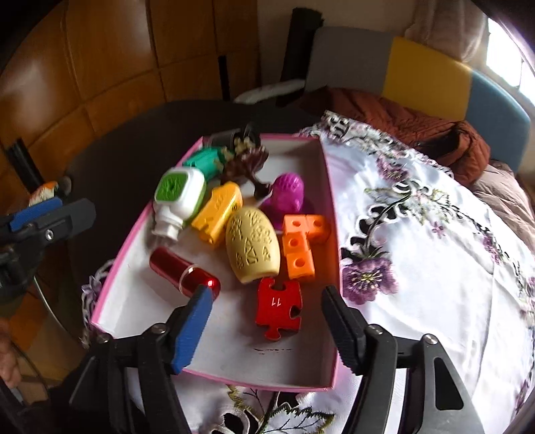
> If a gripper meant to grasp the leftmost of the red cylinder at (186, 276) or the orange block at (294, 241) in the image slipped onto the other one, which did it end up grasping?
the orange block
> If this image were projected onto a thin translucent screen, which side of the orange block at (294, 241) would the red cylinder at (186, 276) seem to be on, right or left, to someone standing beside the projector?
left
